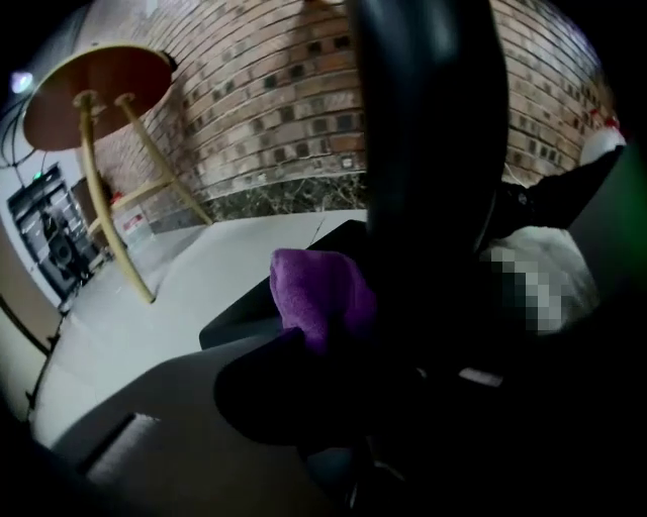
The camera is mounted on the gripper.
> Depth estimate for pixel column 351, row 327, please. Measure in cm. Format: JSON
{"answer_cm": 10.7}
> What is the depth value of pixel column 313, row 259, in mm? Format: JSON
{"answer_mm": 109}
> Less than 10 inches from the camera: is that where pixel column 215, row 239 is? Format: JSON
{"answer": false}
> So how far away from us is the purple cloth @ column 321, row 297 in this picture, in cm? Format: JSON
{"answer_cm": 10.1}
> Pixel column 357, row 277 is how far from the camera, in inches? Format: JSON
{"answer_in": 4.5}
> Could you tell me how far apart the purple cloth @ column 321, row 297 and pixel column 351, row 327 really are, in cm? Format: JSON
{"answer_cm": 3.5}
